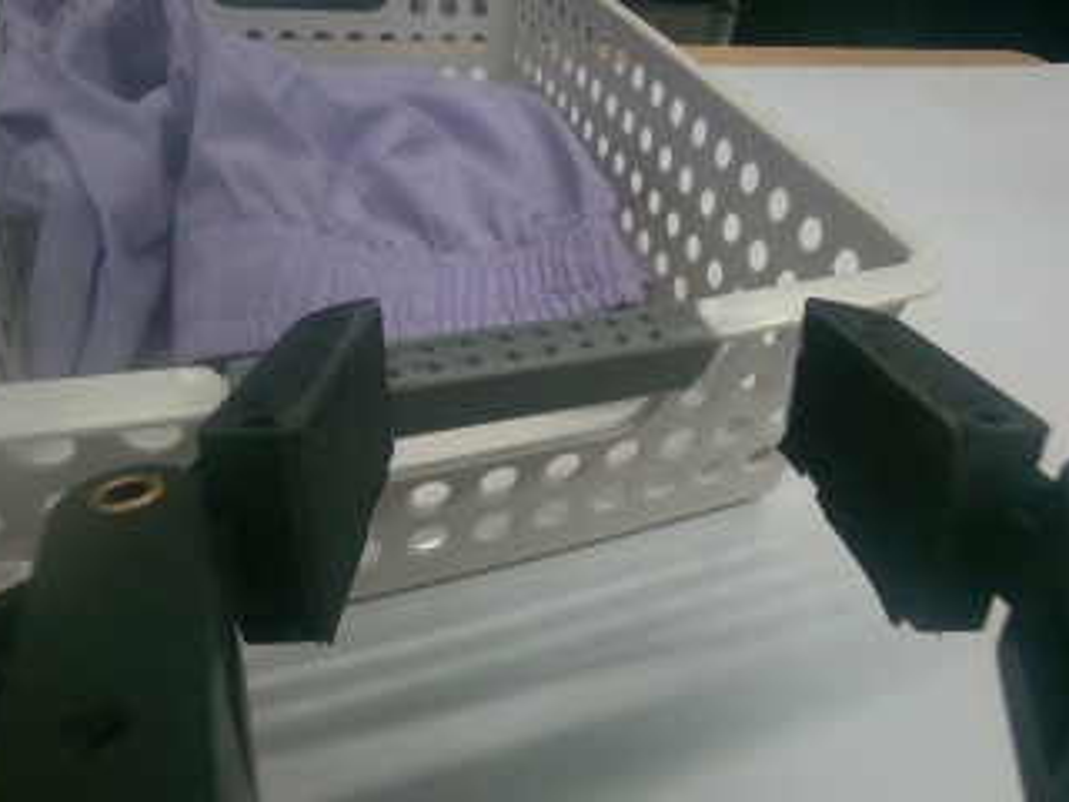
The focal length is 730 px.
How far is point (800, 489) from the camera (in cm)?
21.6
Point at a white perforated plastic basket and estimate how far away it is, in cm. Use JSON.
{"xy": [753, 238], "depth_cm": 20.4}
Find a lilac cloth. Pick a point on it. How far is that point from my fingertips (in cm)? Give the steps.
Where the fingertips would meet: pixel (587, 370), depth ~ 10.8 cm
Lilac cloth: pixel (238, 175), depth ~ 19.0 cm
Forward = object depth - fingertip depth = 19.0 - 10.8 = 8.2 cm
Right of the fingertips ~ -8.8 cm
Down from the fingertips ~ -5.5 cm
Straight-line distance = sqrt(forward**2 + right**2 + down**2) = sqrt(8.2**2 + (-8.8)**2 + (-5.5)**2) = 13.2 cm
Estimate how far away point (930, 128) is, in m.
0.469
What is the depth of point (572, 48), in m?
0.295
